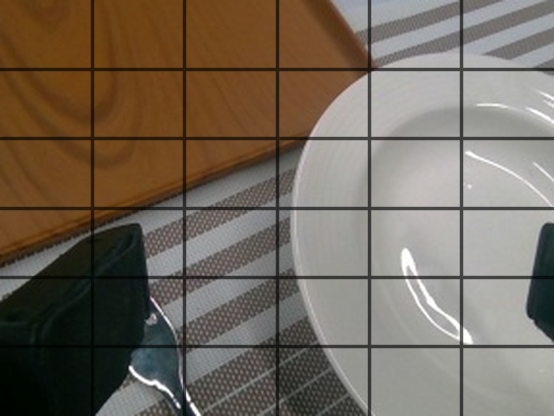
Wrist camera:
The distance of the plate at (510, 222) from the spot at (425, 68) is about 0.093 m.
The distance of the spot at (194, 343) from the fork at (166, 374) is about 0.016 m.
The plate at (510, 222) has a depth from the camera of 0.216 m.
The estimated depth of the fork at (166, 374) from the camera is 0.170 m.
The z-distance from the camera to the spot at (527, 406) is 0.172 m.
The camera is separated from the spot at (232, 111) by 0.225 m.
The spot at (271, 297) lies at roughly 0.191 m from the camera.
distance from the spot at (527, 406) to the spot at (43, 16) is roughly 0.306 m
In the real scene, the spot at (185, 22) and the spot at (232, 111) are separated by 0.066 m, point to point.
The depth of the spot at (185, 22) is 0.245 m.
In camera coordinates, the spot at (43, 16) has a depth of 0.232 m.
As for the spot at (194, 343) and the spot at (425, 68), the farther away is the spot at (425, 68).
